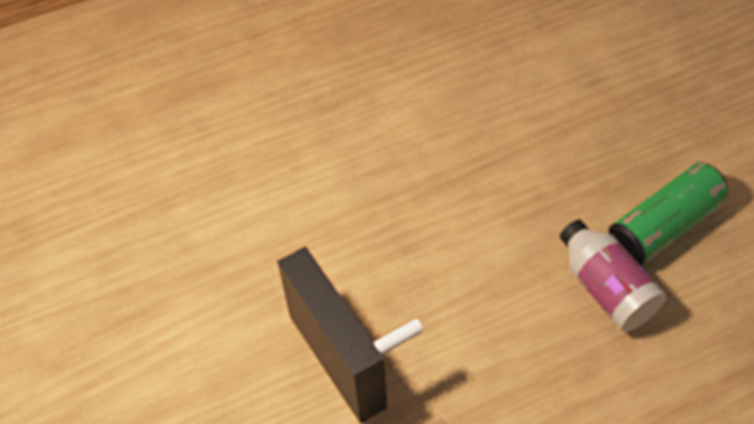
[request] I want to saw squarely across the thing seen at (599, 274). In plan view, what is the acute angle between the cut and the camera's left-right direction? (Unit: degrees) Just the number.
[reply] 29
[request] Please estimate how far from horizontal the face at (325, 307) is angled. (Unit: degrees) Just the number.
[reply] 0
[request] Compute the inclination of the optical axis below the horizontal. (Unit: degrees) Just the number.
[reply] 55
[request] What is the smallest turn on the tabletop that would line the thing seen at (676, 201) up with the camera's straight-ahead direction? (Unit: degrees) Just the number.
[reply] 55
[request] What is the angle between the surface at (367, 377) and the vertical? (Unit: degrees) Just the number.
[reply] 1
